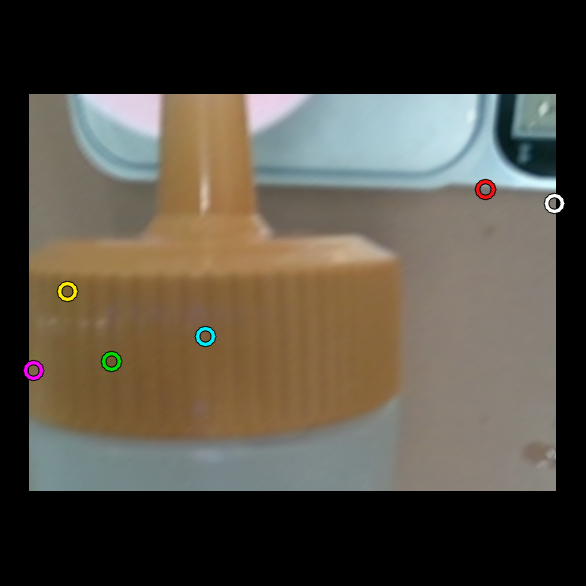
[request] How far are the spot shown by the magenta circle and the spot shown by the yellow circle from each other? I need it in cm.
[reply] 1.0 centimeters
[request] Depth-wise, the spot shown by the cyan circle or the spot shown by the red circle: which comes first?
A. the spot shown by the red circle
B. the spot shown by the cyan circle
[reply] B
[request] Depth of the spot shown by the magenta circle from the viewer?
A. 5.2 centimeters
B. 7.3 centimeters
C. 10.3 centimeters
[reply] B
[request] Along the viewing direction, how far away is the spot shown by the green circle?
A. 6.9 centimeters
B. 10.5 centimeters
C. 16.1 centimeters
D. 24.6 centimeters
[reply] A
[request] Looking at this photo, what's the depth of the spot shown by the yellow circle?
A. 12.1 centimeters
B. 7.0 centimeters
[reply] B
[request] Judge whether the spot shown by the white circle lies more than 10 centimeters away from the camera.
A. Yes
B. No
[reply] A
